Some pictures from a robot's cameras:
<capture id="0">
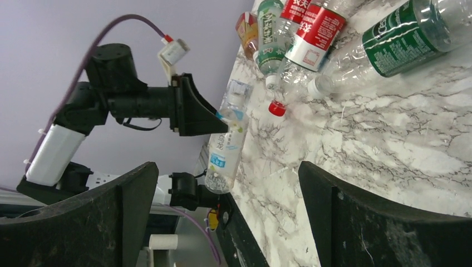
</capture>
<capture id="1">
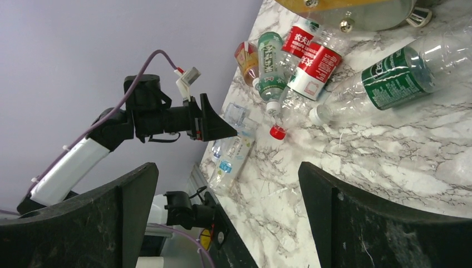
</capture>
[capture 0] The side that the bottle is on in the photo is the right.
